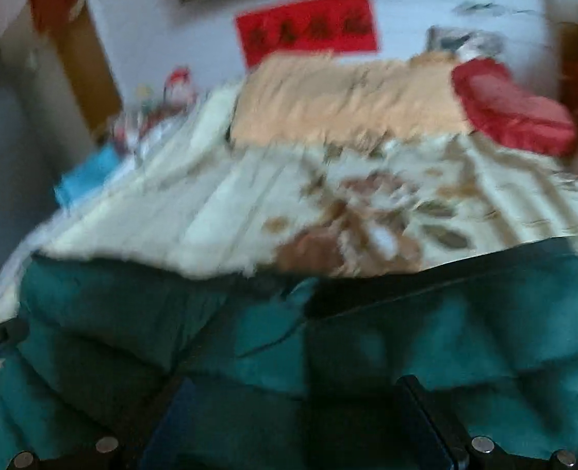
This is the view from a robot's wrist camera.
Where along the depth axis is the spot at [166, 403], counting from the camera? approximately 8.1 cm
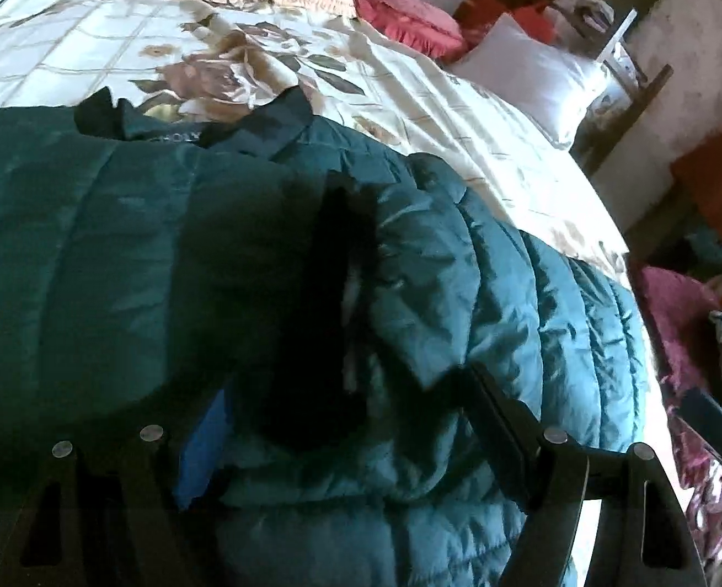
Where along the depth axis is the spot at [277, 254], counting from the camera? approximately 13.0 cm
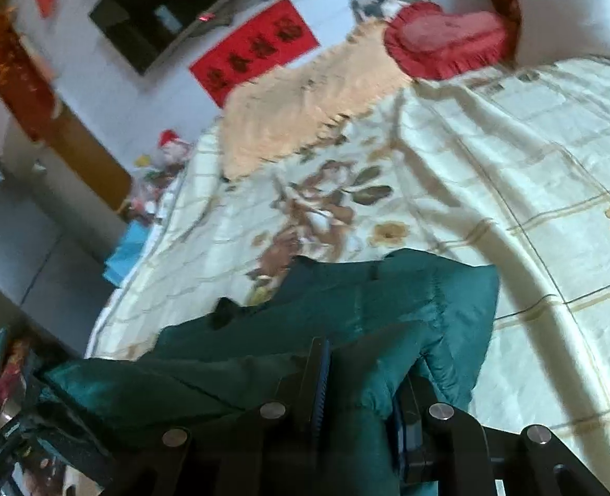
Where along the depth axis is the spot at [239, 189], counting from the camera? approximately 88.1 cm
